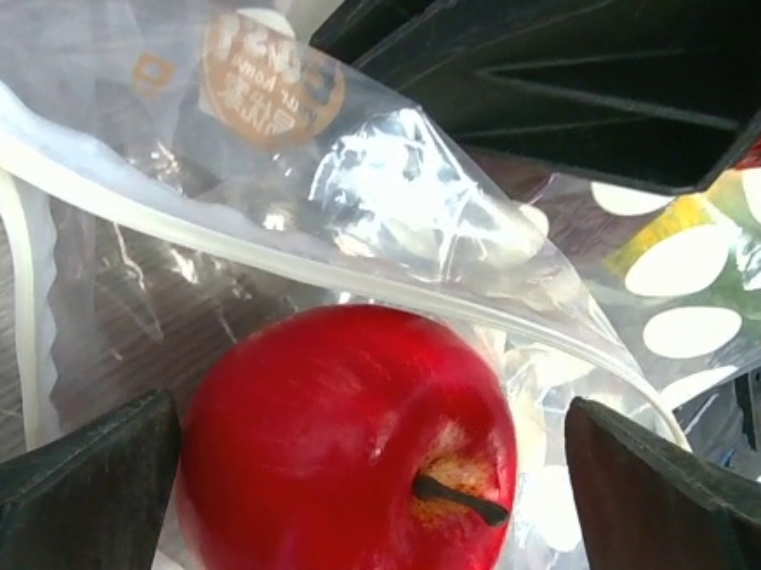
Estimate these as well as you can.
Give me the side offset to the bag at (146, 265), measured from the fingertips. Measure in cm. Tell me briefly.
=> About 5.4 cm left.
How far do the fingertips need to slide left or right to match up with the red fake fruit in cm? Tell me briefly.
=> Probably 0.4 cm left.
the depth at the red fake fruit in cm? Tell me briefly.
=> 12.4 cm or so.
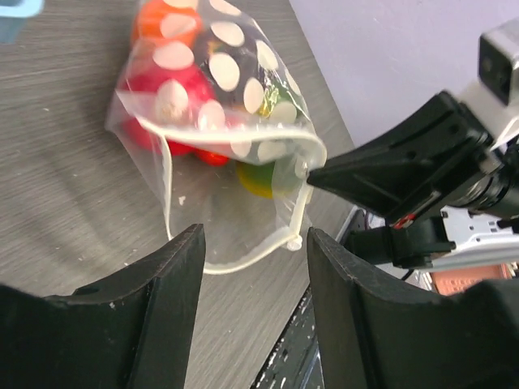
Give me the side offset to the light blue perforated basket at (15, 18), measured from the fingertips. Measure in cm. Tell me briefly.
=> About 12.2 cm left.
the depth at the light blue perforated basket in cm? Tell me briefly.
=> 16.0 cm or so.
